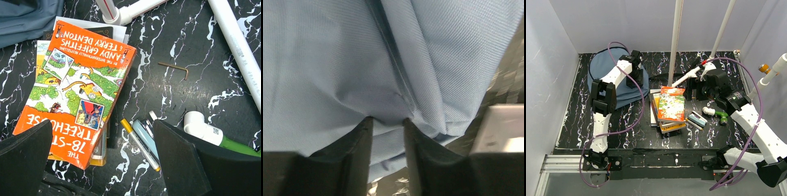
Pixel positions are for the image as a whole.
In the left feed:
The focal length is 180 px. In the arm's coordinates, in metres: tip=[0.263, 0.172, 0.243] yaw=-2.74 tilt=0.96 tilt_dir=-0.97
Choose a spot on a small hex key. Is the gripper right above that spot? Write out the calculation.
Small hex key: at (175, 67)
Going straight down, the gripper lands at: (132, 114)
Offset right in the picture ≈ 0.086 m
Offset up in the picture ≈ 0.094 m
Picture right, in the arm's axes = (cos(yaw), sin(yaw)) = (cos(-2.74), sin(-2.74)) = (-0.920, -0.391)
Picture up, in the arm's axes = (-sin(yaw), cos(yaw)) = (0.391, -0.920)
Move = offset right · picture right + offset up · picture up = 0.086 · (-0.920, -0.391) + 0.094 · (0.391, -0.920) = (-0.042, -0.120) m
Goal = tip + move = (0.263, 0.172) + (-0.042, -0.120) = (0.221, 0.052) m
Length of the move = √((-0.042)² + (-0.120)²) = 0.127 m
Lined up (within 0.02 m)? 0.127 ≥ 0.02, so no
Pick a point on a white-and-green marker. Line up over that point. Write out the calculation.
White-and-green marker: at (217, 137)
Going straight down, the gripper lands at: (132, 114)
Offset right in the picture ≈ 0.145 m
Offset up in the picture ≈ -0.037 m
Picture right, in the arm's axes = (cos(yaw), sin(yaw)) = (cos(-2.74), sin(-2.74)) = (-0.920, -0.391)
Picture up, in the arm's axes = (-sin(yaw), cos(yaw)) = (0.391, -0.920)
Move = offset right · picture right + offset up · picture up = 0.145 · (-0.920, -0.391) + (-0.037) · (0.391, -0.920) = (-0.148, -0.023) m
Goal = tip + move = (0.263, 0.172) + (-0.148, -0.023) = (0.115, 0.149) m
Length of the move = √((-0.148)² + (-0.023)²) = 0.150 m
Already lined up (within 0.02 m)? 0.150 ≥ 0.02, so no
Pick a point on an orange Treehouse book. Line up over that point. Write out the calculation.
Orange Treehouse book: at (79, 82)
Going straight down, the gripper lands at: (132, 114)
Offset right in the picture ≈ -0.066 m
Offset up in the picture ≈ 0.053 m
Picture right, in the arm's axes = (cos(yaw), sin(yaw)) = (cos(-2.74), sin(-2.74)) = (-0.920, -0.391)
Picture up, in the arm's axes = (-sin(yaw), cos(yaw)) = (0.391, -0.920)
Move = offset right · picture right + offset up · picture up = -0.066 · (-0.920, -0.391) + 0.053 · (0.391, -0.920) = (0.081, -0.023) m
Goal = tip + move = (0.263, 0.172) + (0.081, -0.023) = (0.344, 0.149) m
Length of the move = √(0.081² + (-0.023)²) = 0.084 m
Already lined up (within 0.02 m)? 0.084 ≥ 0.02, so no
